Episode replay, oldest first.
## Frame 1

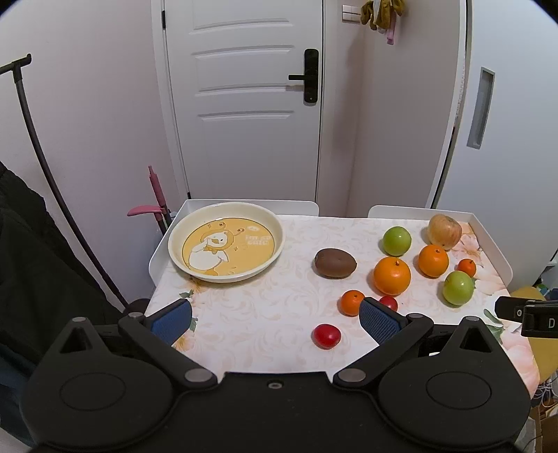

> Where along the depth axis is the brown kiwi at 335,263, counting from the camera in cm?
38.4
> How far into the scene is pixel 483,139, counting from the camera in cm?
43.1
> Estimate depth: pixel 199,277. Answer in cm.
36.1
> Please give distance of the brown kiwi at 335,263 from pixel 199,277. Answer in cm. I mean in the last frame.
20.1
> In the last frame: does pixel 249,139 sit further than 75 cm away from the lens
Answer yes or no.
yes
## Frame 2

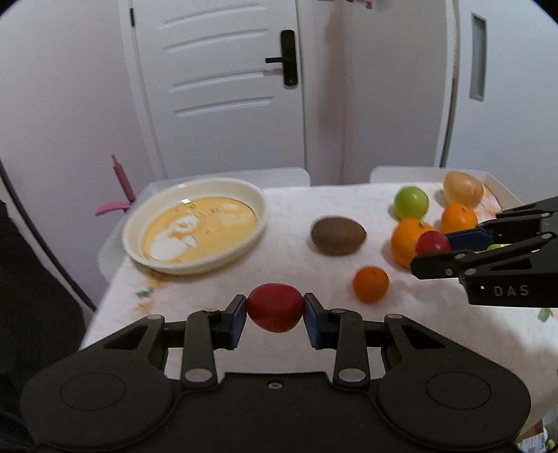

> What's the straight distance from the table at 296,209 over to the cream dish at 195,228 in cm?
14.5
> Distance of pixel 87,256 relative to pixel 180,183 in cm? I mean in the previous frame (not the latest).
83.1
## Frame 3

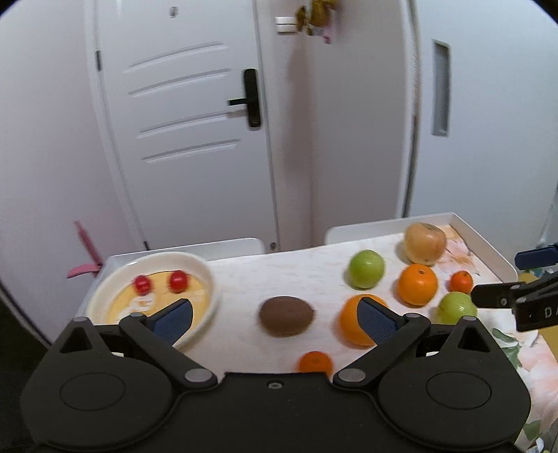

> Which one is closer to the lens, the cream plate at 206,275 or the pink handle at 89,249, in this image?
cream plate
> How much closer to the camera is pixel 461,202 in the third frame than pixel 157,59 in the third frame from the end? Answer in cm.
45.2
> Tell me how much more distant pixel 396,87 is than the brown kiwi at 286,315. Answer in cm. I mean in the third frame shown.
10.7
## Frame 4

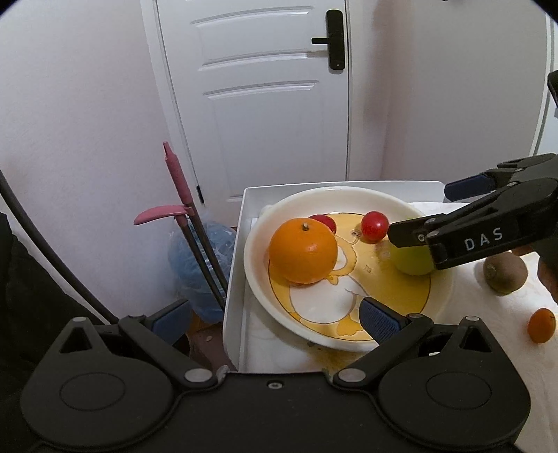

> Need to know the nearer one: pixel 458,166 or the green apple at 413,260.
green apple at 413,260
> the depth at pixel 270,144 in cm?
113.4
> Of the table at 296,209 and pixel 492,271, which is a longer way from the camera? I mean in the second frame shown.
table at 296,209
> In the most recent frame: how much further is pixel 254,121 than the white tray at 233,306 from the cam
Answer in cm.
86.0
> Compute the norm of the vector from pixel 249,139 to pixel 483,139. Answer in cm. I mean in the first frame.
108.6
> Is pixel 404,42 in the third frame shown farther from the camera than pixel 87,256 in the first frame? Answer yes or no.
no
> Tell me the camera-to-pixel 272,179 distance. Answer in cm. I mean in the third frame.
125.3
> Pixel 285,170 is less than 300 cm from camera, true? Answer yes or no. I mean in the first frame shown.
yes
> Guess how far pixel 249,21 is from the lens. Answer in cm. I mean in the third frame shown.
82.2
